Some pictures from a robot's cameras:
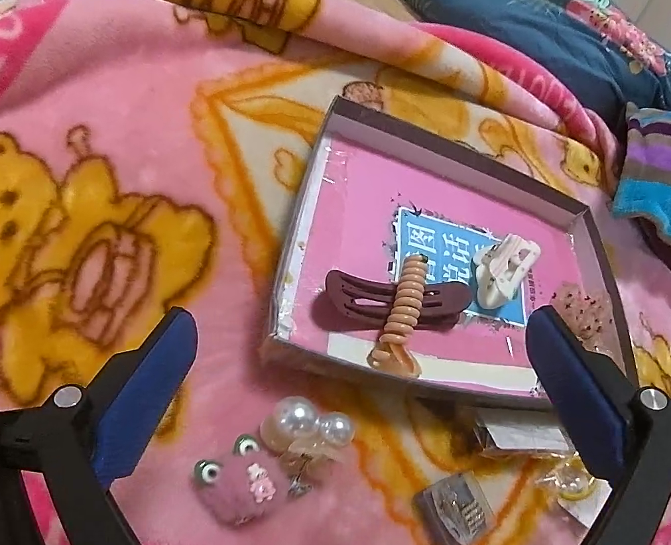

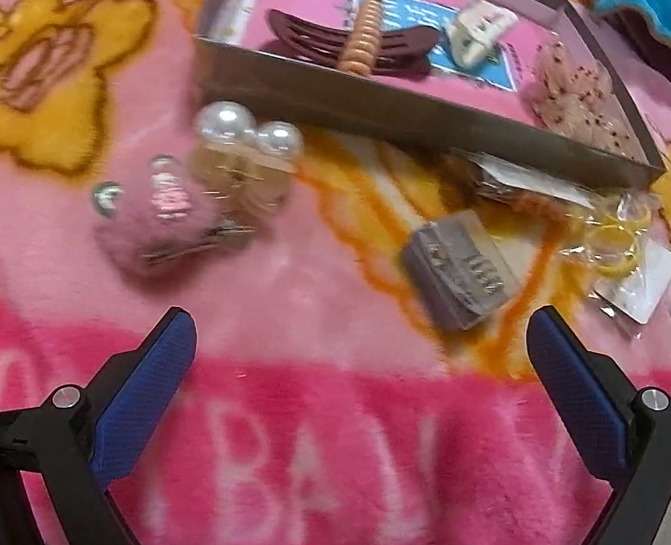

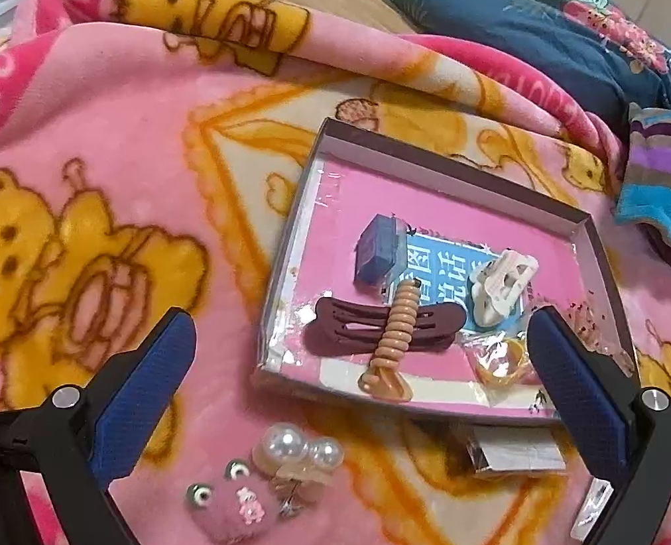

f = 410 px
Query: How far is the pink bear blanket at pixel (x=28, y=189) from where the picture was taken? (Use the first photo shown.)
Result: About 21.8 centimeters from the camera.
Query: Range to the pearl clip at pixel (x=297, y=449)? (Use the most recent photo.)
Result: Looks like 19.6 centimeters.
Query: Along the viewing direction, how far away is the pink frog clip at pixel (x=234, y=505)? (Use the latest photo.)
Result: That's 16.8 centimeters.
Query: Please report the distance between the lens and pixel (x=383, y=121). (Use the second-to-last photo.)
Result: Estimated at 18.5 centimeters.
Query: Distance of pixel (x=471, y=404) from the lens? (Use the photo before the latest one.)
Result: 15.6 centimeters or so.
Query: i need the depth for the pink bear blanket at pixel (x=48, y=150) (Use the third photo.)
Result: I'd estimate 26.3 centimeters.
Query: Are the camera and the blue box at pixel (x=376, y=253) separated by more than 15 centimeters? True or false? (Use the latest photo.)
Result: True
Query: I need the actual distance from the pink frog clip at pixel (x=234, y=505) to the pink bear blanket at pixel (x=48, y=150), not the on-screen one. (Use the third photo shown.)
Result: Roughly 29.1 centimeters in a straight line.
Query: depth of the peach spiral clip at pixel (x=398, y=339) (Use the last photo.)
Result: The depth is 25.4 centimeters.
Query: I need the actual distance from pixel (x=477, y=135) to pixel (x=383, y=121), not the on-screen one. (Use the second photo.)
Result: approx 4.9 centimeters
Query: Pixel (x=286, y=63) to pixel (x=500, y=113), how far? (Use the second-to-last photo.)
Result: My estimate is 15.1 centimeters.
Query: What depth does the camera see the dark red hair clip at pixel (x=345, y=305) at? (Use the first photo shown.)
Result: It's about 24.8 centimeters away.
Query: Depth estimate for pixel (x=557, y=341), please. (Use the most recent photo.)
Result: Estimated at 9.3 centimeters.
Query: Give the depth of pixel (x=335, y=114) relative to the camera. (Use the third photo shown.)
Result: Its depth is about 39.9 centimeters.
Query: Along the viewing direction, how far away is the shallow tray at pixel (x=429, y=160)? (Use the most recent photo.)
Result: Somewhere near 35.7 centimeters.
